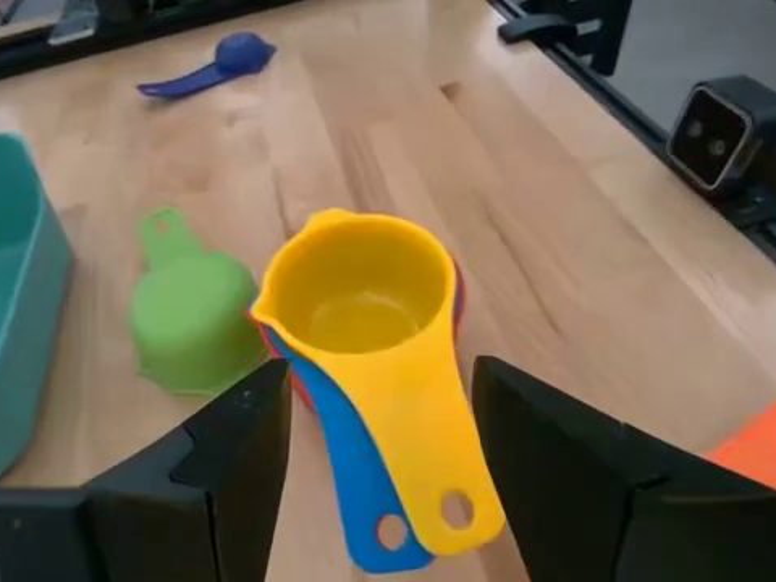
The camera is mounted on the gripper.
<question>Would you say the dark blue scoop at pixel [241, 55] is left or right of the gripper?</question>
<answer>My answer: left.</answer>
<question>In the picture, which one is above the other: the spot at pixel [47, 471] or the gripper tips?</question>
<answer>In the picture, the gripper tips are above the spot at pixel [47, 471].</answer>
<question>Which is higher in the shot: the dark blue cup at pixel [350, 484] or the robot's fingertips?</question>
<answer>In the shot, the robot's fingertips appear higher than the dark blue cup at pixel [350, 484].</answer>
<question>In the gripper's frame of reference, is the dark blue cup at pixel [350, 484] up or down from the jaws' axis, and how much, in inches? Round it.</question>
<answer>The gripper's vertical error to the dark blue cup at pixel [350, 484], expressed in its own frame, is 2 in down.</answer>
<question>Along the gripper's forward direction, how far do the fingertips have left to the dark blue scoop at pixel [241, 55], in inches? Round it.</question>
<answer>Estimated 17 in.</answer>
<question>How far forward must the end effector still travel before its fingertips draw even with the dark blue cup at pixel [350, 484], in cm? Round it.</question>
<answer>Still 4 cm.</answer>
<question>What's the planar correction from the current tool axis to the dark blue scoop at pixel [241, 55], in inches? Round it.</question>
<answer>You'd move 4 in to the left and 4 in up.</answer>
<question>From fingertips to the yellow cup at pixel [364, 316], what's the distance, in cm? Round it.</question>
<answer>I estimate 13 cm.</answer>
